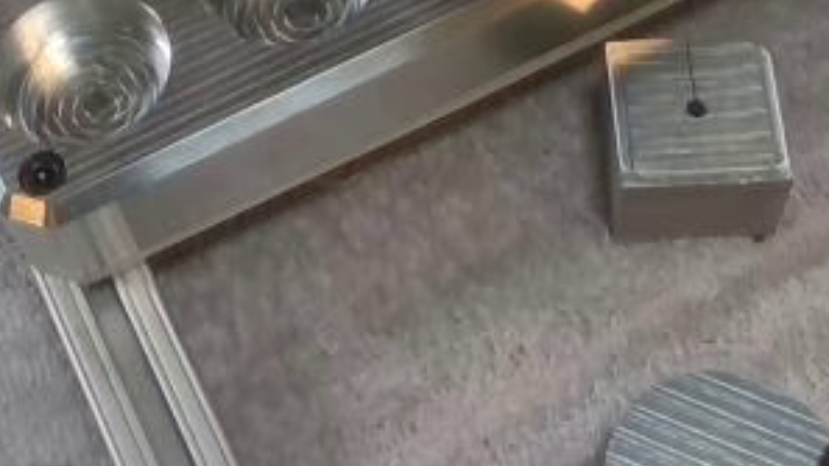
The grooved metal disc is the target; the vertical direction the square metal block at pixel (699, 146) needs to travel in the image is down.
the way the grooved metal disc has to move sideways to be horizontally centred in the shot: left.
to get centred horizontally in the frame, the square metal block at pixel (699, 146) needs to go left.
